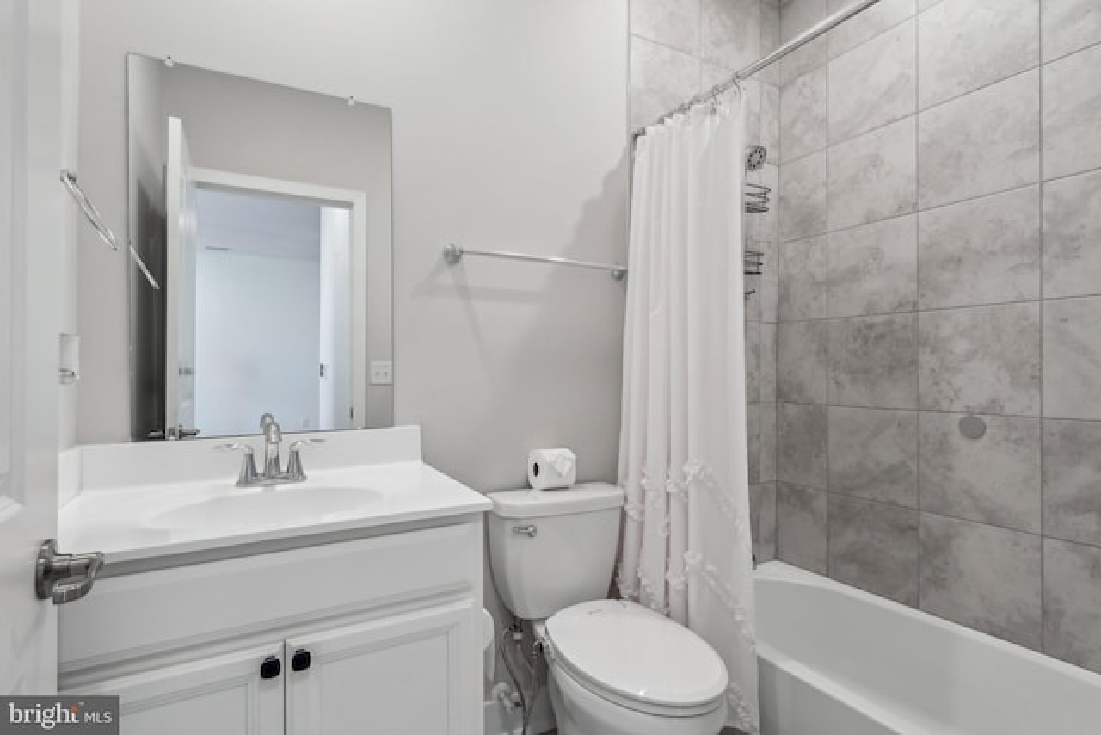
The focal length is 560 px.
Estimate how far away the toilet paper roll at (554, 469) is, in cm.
174.9
